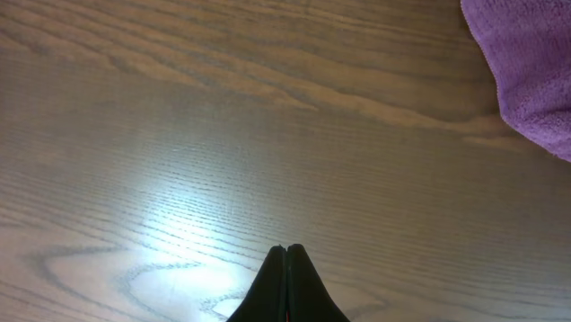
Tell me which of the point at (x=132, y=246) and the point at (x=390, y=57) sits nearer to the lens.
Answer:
the point at (x=390, y=57)
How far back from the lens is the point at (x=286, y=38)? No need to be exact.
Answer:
around 27cm
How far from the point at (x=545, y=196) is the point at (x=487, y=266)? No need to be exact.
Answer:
around 9cm
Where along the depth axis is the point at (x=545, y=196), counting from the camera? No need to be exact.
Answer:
around 28cm
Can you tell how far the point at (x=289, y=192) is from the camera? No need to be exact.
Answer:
around 29cm
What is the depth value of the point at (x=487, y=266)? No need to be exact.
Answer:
around 29cm
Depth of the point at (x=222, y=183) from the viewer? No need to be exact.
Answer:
around 29cm
